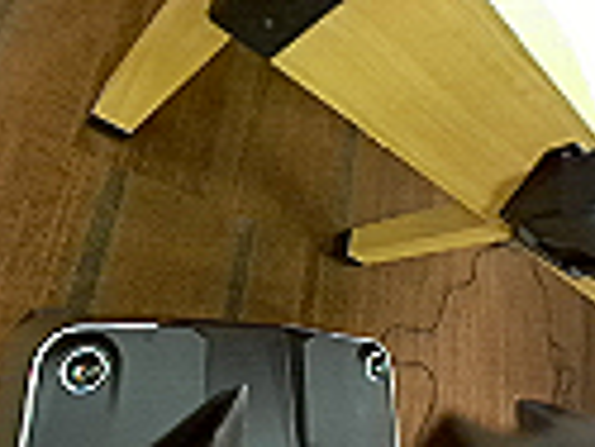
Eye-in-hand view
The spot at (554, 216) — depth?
The spot at (554, 216) sits 14.3 inches from the camera.
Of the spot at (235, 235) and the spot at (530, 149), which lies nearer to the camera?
Of the spot at (235, 235) and the spot at (530, 149), nearest the camera position is the spot at (530, 149).
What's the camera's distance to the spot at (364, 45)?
From the look of it, the spot at (364, 45) is 11.4 inches from the camera.
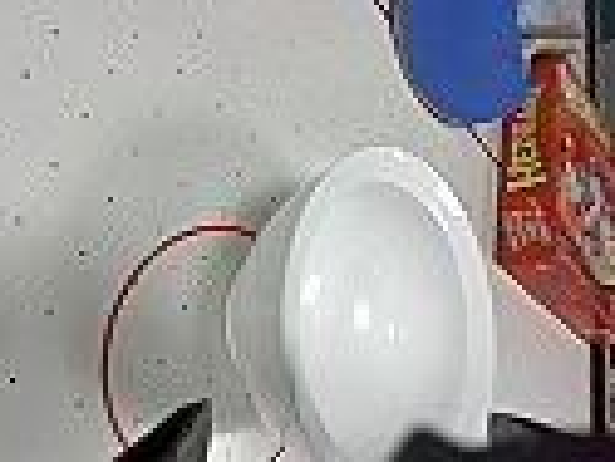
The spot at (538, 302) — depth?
The spot at (538, 302) sits 19.5 inches from the camera.
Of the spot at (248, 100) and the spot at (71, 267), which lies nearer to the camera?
Of the spot at (248, 100) and the spot at (71, 267), nearest the camera position is the spot at (71, 267).
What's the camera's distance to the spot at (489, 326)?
From the look of it, the spot at (489, 326) is 9.6 inches from the camera.
